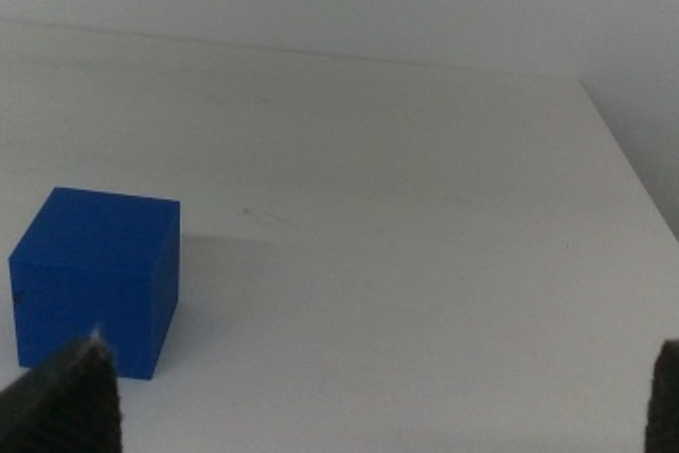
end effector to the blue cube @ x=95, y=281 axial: 0.181 m.
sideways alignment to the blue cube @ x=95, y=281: Left 0.096 m.
